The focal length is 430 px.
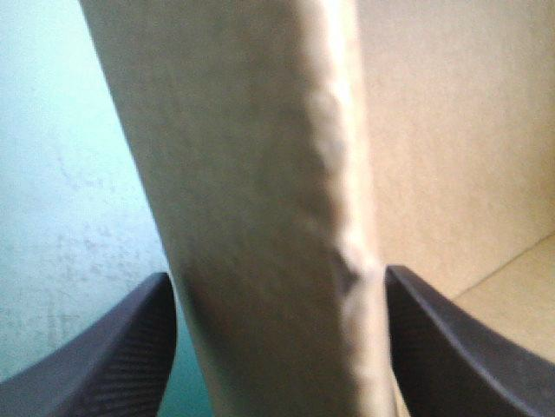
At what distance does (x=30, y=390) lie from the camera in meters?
0.066

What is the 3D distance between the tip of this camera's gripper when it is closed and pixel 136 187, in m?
0.292

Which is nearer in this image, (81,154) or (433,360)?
(433,360)

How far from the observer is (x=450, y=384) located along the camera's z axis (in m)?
0.078

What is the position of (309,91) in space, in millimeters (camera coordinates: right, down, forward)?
(6, -15, 69)

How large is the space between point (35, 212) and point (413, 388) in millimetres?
328

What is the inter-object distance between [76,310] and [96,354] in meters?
0.278

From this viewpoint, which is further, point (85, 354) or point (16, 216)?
point (16, 216)

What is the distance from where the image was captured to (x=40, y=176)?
0.354 m

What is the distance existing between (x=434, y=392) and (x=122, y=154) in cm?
35.6

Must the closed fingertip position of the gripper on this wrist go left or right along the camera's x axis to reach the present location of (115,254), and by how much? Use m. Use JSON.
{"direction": "left", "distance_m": 0.130}

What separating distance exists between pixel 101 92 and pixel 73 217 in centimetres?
12.8

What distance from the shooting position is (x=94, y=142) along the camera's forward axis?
385 mm

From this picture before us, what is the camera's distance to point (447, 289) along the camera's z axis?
9.21 inches

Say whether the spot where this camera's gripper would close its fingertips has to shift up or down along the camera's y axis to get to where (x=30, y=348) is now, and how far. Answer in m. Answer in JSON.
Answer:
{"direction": "down", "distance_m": 0.081}

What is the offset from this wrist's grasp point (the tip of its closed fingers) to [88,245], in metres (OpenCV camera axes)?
(-0.150, 0.015, 0.226)

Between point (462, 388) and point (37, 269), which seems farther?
point (37, 269)

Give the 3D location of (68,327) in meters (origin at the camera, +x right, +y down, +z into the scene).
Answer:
(-0.150, 0.102, 0.315)

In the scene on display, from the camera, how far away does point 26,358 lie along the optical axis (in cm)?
29.7

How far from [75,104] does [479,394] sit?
40.3 cm

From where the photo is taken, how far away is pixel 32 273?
1.054ft

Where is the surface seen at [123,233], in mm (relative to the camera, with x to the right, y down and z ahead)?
(-126, 39, 360)

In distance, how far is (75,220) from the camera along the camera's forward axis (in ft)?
1.147

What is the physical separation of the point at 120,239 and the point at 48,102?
14.1 cm

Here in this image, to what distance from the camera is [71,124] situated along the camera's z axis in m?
0.383
